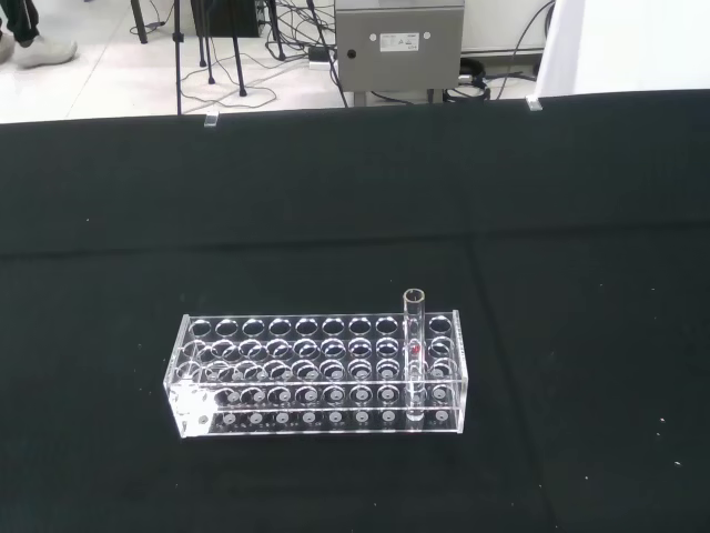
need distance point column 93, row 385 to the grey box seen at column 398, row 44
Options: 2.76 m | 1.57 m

1.57 m

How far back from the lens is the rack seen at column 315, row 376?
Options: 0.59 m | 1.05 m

0.59 m

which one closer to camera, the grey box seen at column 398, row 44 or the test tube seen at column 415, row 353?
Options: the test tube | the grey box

the test tube

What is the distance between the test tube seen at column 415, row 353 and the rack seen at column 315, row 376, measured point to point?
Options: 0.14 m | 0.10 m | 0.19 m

0.10 m

